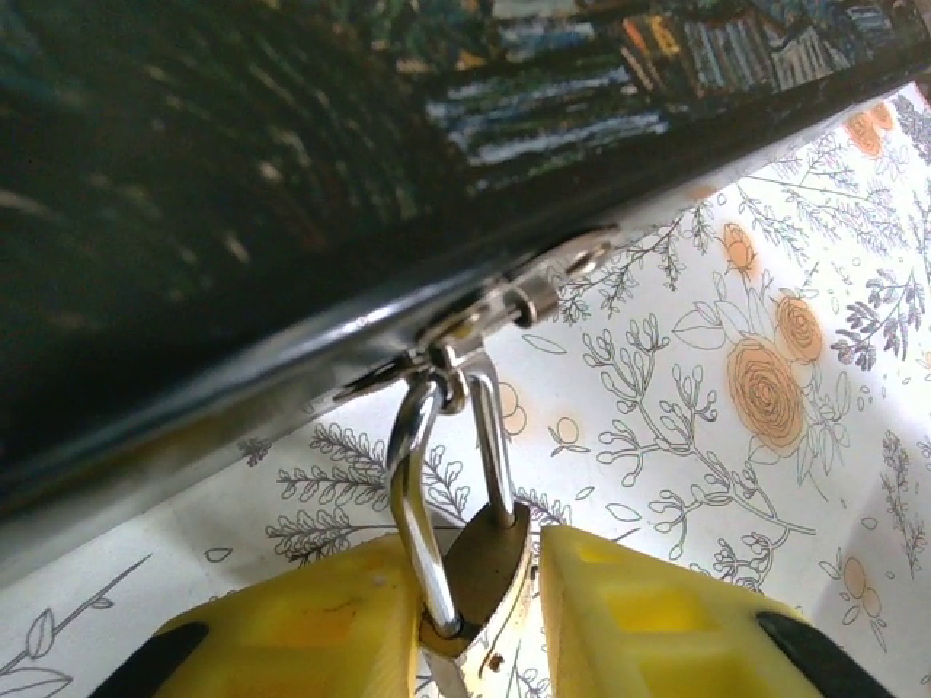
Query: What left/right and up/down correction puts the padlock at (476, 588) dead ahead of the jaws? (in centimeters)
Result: The move is 0.1 cm to the left and 0.7 cm down.
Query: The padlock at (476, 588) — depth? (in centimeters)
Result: It's 9.7 cm away.
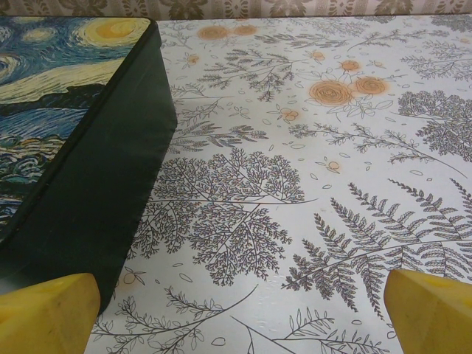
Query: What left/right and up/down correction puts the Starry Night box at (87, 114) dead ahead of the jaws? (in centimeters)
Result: The move is 6.9 cm to the left and 4.2 cm up.
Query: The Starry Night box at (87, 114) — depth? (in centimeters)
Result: It's 13.0 cm away.
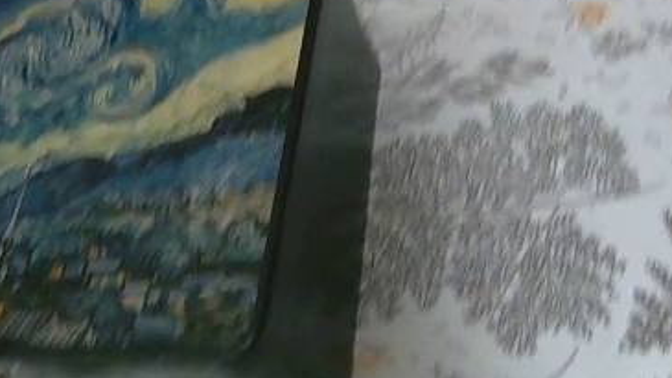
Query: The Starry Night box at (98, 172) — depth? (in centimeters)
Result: It's 25.3 cm away.
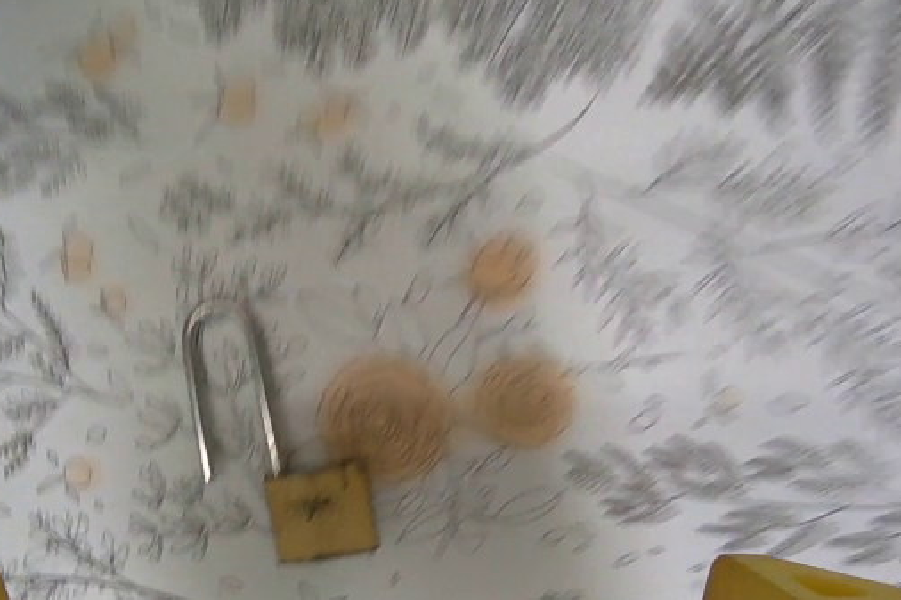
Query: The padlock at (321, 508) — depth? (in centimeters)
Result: It's 19.7 cm away.
